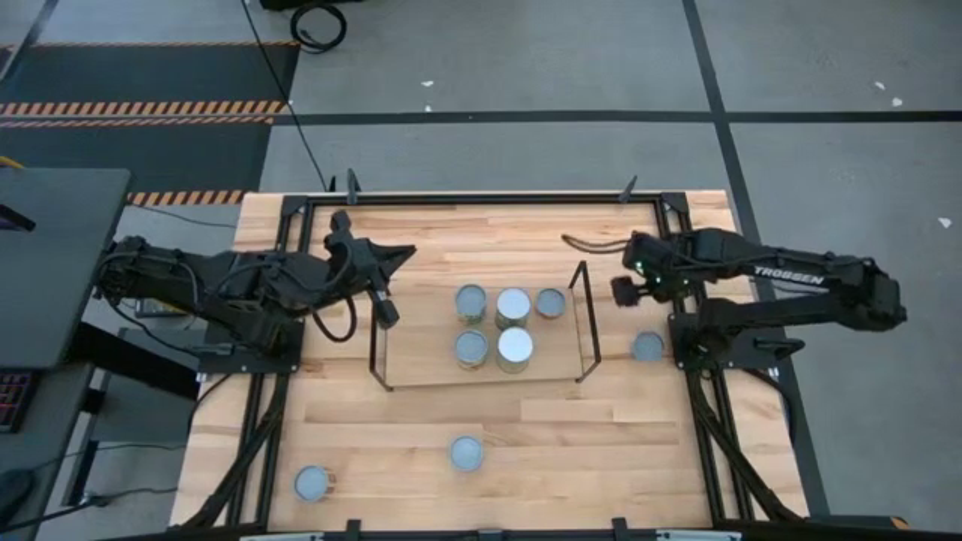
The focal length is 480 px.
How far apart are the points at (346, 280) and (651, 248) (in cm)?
48.5
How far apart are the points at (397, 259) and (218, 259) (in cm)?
23.7
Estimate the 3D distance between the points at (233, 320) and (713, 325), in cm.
88.3
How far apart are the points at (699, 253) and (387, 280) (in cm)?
47.6
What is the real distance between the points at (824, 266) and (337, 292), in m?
0.695
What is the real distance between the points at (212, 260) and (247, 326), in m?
0.286
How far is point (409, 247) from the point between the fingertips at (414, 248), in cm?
1.0
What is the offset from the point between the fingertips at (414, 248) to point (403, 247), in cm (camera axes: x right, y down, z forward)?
-1.4, -0.2, -1.3
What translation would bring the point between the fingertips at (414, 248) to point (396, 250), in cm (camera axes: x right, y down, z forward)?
-2.4, 0.3, -2.1
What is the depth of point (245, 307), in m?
0.617
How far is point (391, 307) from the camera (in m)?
0.662
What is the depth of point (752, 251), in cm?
72.8
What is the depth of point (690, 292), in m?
0.909
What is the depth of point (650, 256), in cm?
79.5
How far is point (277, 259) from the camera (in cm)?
56.8
